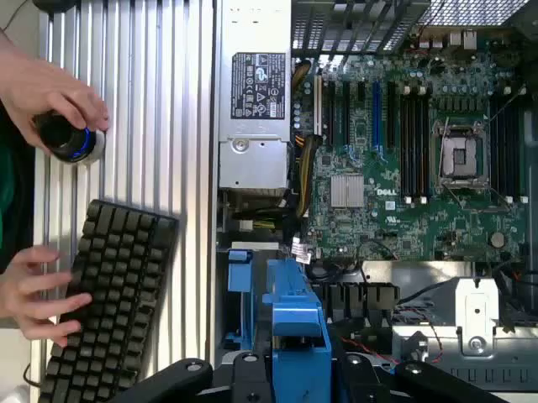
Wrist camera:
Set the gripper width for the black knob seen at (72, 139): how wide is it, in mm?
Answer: 48 mm
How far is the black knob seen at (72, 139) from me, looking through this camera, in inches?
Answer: 17.0 in
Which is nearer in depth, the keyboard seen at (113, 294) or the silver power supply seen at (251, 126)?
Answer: the silver power supply
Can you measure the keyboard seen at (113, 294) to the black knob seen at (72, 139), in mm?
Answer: 210 mm
